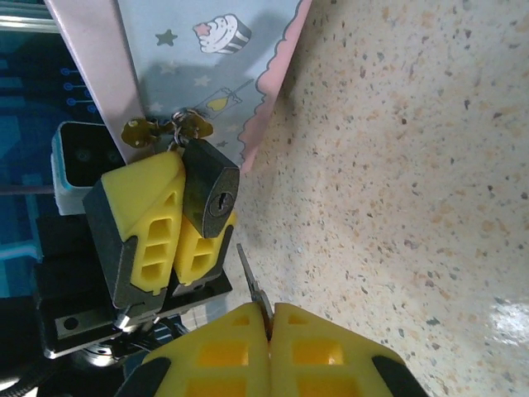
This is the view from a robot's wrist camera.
### How long is the padlock in actual size?
A. 3.8 cm
B. 1.8 cm
C. 17.2 cm
D. 8.0 cm
A

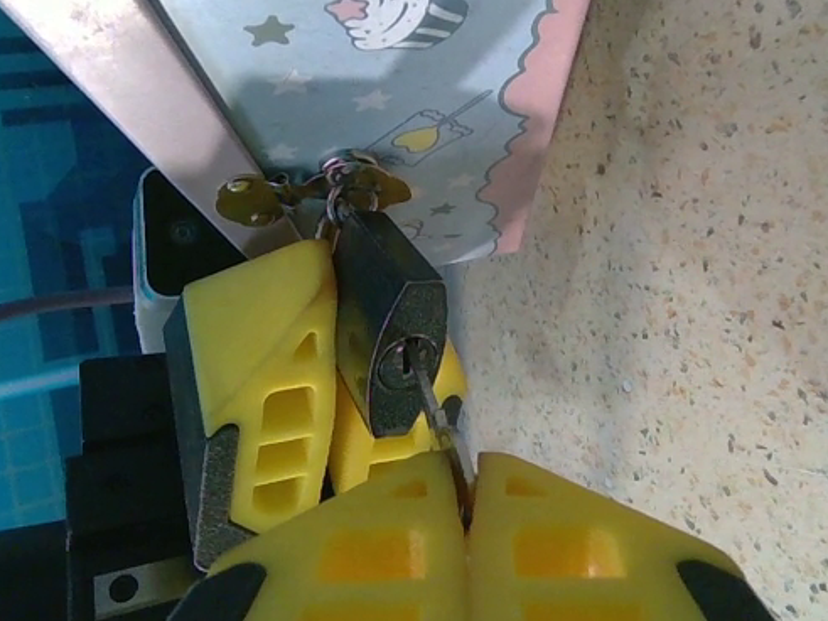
### How long is the dark padlock in actual size?
A. 3.8 cm
B. 5.6 cm
A

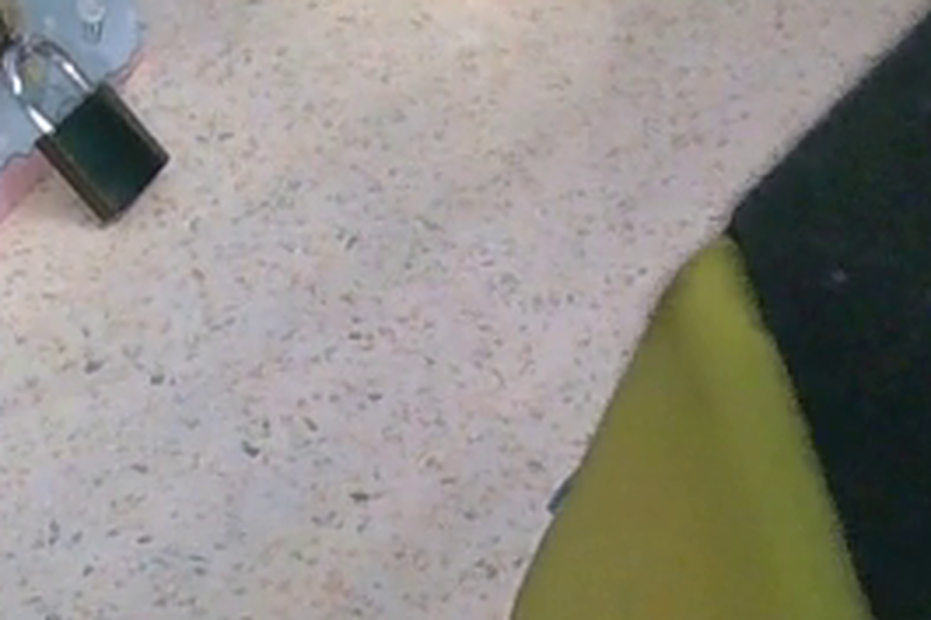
### How long is the tiny dark padlock in actual size?
A. 5.0 cm
B. 3.3 cm
A

